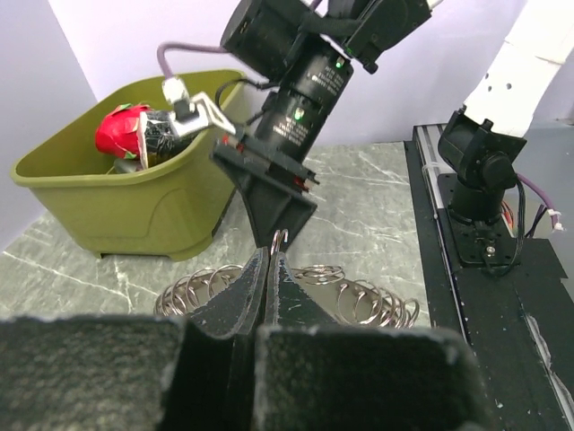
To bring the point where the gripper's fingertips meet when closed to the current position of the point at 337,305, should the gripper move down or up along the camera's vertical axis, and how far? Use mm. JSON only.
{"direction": "down", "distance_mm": 90}

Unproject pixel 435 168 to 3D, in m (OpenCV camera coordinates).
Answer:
(0.262, -0.086, 0.612)

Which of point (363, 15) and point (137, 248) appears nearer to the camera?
point (363, 15)

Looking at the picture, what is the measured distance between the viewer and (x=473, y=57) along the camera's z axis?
0.637m

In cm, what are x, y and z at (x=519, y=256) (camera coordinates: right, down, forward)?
(29.2, 4.8, 43.3)

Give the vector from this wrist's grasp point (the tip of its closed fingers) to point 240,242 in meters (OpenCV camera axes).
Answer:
(-0.064, 0.021, 0.394)

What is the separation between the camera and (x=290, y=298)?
93mm

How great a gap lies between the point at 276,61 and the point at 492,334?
0.350 metres

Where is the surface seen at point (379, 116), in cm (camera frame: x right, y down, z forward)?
(19.8, -21.3, 73.6)

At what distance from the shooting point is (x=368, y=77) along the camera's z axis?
68.8 cm

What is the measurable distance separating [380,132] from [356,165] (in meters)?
0.150

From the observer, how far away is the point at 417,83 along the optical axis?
2.237 ft

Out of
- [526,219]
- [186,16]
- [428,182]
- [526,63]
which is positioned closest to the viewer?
[526,63]

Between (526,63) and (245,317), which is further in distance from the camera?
(526,63)

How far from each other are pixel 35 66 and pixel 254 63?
60.2 cm

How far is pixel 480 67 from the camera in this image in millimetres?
647

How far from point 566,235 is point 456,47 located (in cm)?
38.2

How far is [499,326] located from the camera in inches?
14.71

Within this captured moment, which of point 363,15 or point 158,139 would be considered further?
point 158,139

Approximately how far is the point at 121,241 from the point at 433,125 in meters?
0.632

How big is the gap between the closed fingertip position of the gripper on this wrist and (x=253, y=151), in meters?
0.183

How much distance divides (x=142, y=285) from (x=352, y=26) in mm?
426

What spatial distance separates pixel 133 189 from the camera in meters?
0.424

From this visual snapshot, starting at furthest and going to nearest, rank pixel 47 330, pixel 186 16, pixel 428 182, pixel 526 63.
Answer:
1. pixel 186 16
2. pixel 428 182
3. pixel 526 63
4. pixel 47 330

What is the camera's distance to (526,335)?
361 mm

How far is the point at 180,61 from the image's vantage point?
724mm

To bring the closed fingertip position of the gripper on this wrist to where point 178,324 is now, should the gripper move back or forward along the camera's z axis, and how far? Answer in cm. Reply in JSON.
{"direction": "back", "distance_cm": 11.3}
